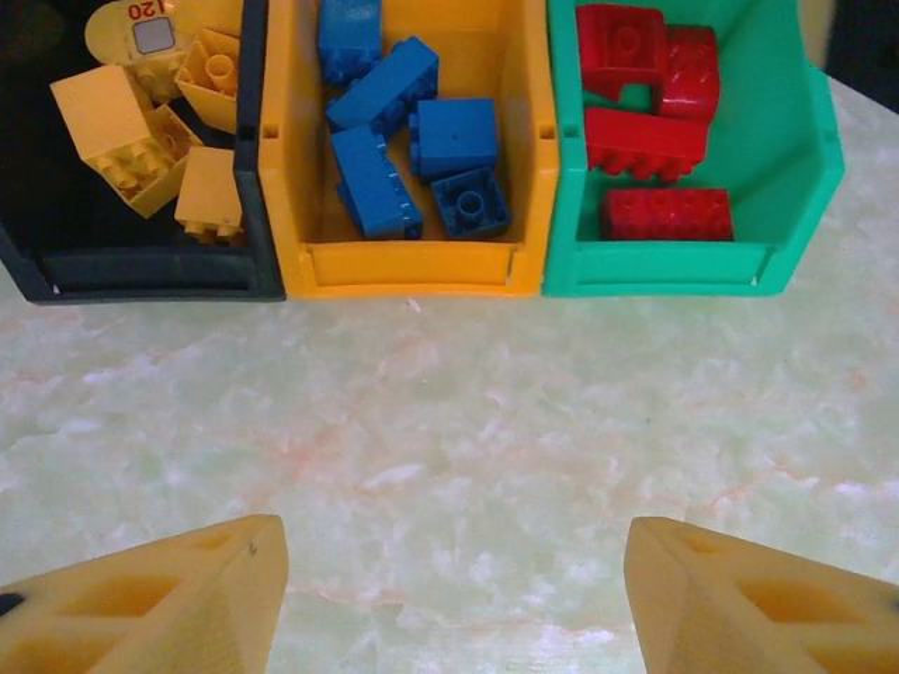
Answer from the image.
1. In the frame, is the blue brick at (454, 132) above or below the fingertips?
Above.
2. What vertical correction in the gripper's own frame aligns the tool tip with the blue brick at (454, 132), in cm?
Up by 2.7 cm.
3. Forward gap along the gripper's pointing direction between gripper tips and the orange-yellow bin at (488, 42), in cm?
29.5 cm.
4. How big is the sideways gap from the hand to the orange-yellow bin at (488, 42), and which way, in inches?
Right by 0.6 in.
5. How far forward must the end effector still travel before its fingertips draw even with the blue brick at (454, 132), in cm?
22.0 cm.
